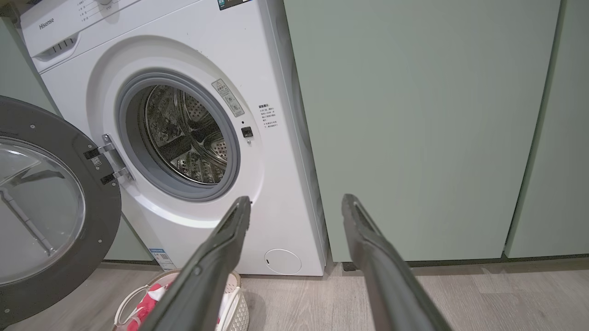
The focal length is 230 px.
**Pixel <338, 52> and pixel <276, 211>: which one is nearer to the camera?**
Pixel <338, 52>

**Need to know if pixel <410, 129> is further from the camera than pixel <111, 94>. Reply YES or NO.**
NO

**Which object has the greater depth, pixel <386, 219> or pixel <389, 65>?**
Pixel <386, 219>

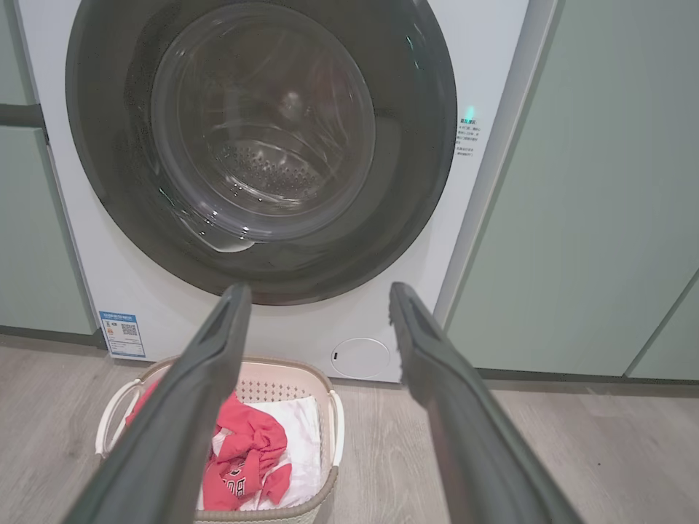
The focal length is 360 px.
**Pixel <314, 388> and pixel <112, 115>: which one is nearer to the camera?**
Pixel <112, 115>

